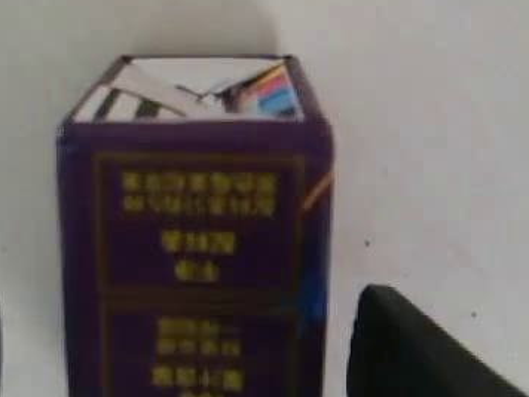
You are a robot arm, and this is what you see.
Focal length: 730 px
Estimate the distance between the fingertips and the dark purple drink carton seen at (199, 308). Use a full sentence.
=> From the fingertips, the distance to the dark purple drink carton seen at (199, 308) comes to 1.3 in.
